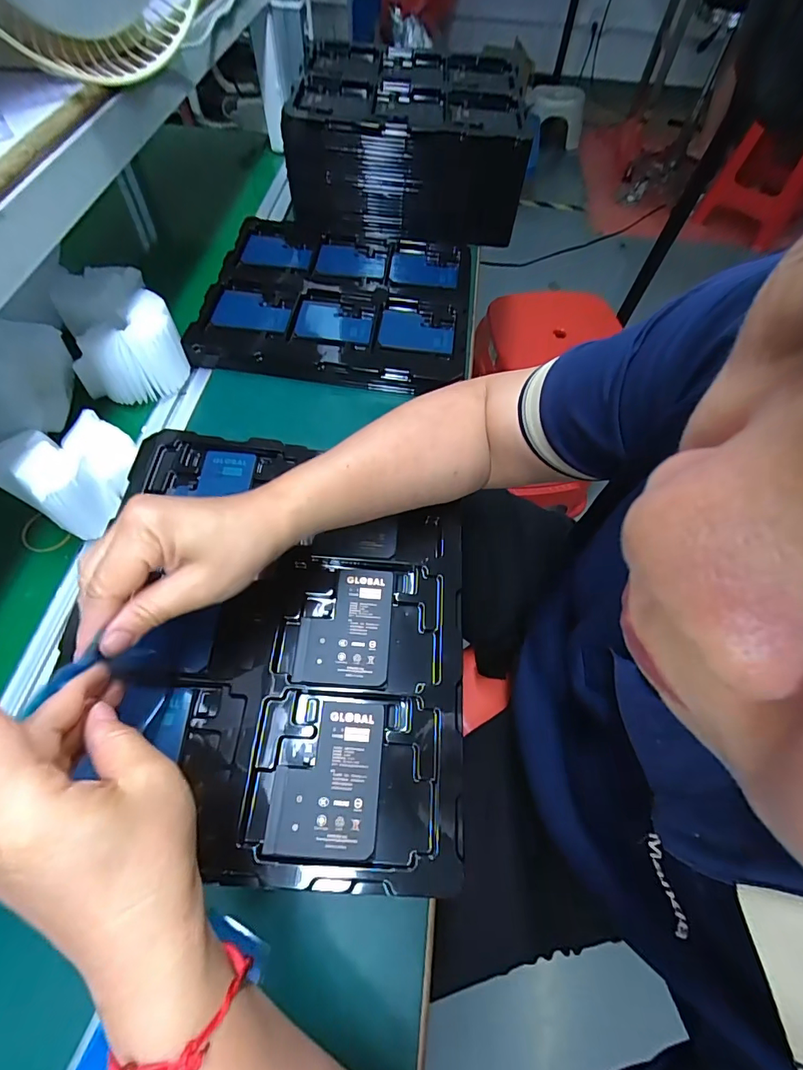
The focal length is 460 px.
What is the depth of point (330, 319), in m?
0.58
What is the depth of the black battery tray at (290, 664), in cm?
34.6
